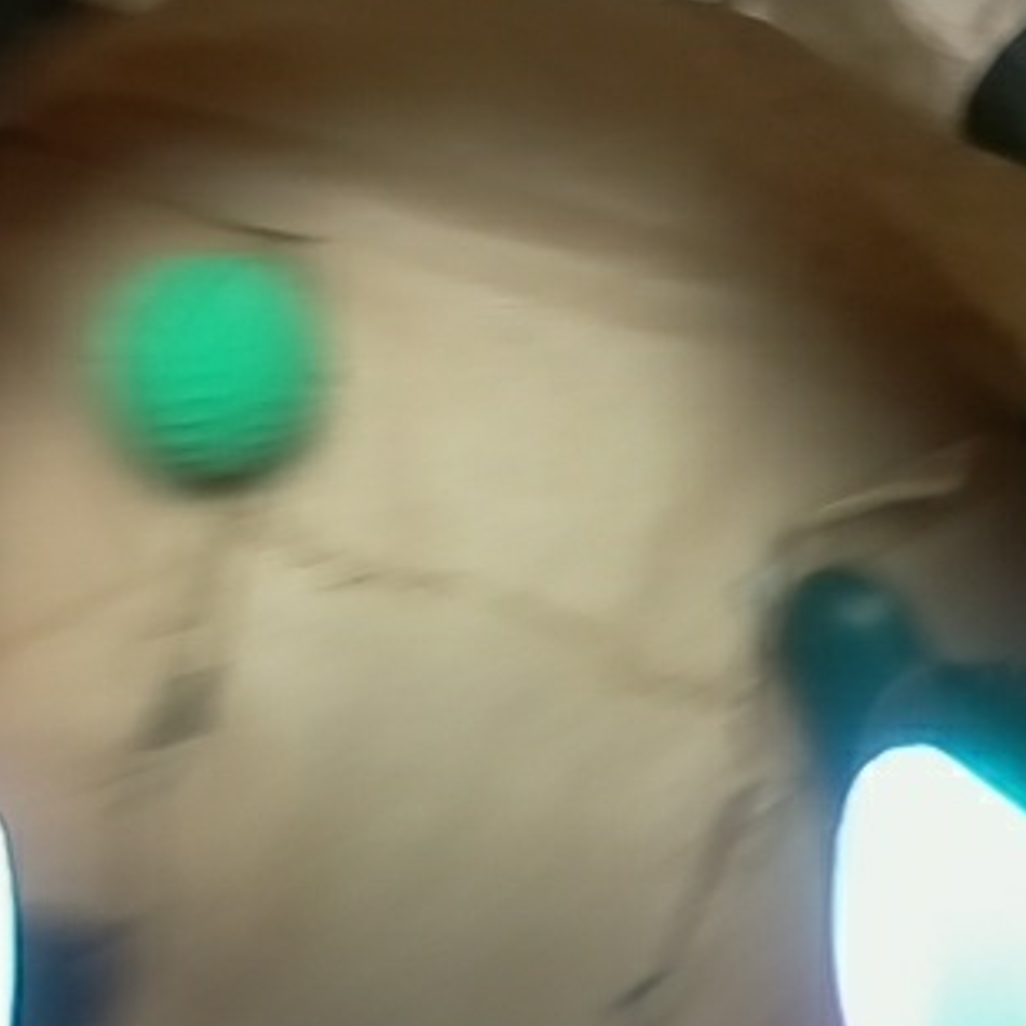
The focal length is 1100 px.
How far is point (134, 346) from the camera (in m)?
0.19
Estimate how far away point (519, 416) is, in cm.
22.4
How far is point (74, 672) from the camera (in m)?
0.21
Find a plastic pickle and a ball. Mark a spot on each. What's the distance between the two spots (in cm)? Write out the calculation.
Plastic pickle: at (845, 629), depth ≈ 20.0 cm
Ball: at (214, 366), depth ≈ 19.1 cm
Difference in the image plane ≈ 12.5 cm
Depth difference = 20.0 - 19.1 = 0.9 cm
Total distance = sqrt(difference in the image plane^2 + depth difference^2) = sqrt(12.5^2 + 0.9^2) = 12.5 cm
